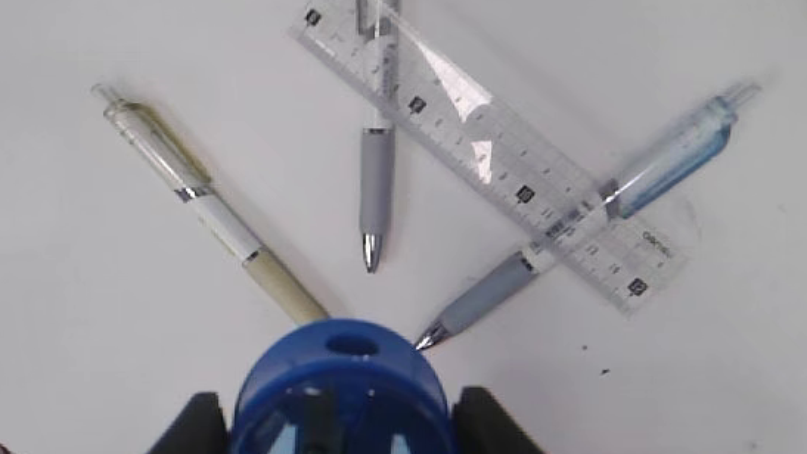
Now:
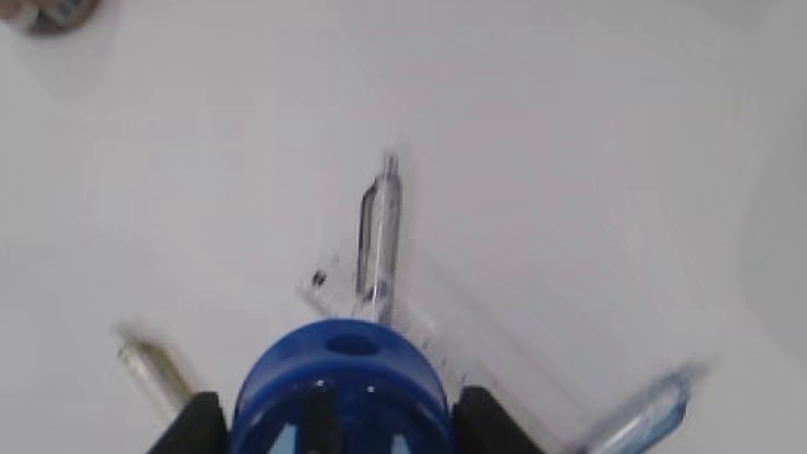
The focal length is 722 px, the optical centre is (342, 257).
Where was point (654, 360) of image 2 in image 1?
[697, 80]
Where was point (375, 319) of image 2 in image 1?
[379, 61]
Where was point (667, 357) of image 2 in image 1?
[713, 76]
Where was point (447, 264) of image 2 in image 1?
out of view
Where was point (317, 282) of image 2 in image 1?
[311, 22]
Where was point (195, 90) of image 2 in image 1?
out of view
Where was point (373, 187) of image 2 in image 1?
out of view
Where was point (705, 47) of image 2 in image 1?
out of view
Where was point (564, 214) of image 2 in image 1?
out of view
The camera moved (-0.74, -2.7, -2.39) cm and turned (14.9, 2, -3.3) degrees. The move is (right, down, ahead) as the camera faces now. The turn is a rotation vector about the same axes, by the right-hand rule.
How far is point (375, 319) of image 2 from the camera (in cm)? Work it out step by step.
Match in image 1: (379, 61)
Lens distortion: small
With the camera's turn undone = (379, 61) rotated by (-14.9, -2, 3.3) degrees = (358, 255)
Parallax in y = 255 - 319 = -64 px
Pixels from centre = 255 - 257 = -2 px
Depth = (focal length * move down - pixels from centre * move ahead) / parallax = (722 * (-2.7) - (-2) * (-2.39)) / (-64) = (-1949.4 - 4.78) / (-64) = -1954.18 / (-64) = 30.5 cm
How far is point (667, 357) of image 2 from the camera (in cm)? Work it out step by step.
Match in image 1: (713, 76)
Lens distortion: small
With the camera's turn undone = (713, 76) rotated by (-14.9, -2, 3.3) degrees = (677, 289)
Parallax in y = 289 - 357 = -68 px
Pixels from centre = 289 - 257 = 32 px
Depth = (focal length * move down - pixels from centre * move ahead) / parallax = (722 * (-2.7) - 32 * (-2.39)) / (-68) = (-1949.4 - (-76.48)) / (-68) = -1872.92 / (-68) = 27.5 cm
